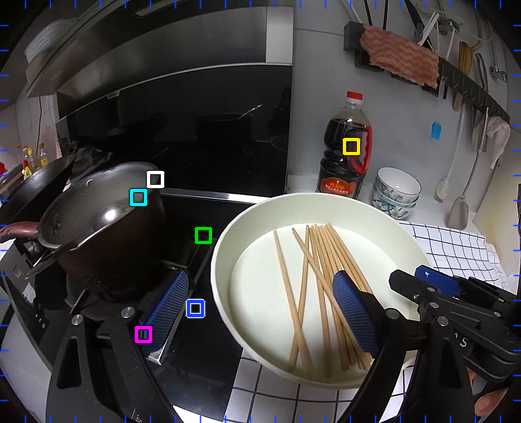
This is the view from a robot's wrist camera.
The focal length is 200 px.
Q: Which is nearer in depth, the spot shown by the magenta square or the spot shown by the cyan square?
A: It's the spot shown by the magenta square.
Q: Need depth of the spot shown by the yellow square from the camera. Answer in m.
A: The depth is 0.330m.
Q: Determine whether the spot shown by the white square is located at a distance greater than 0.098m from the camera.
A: yes
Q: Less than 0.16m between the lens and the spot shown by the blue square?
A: no
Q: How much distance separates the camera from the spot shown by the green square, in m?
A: The camera is 0.357m from the spot shown by the green square.
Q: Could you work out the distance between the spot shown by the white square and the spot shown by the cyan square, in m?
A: Straight line: 0.098m.
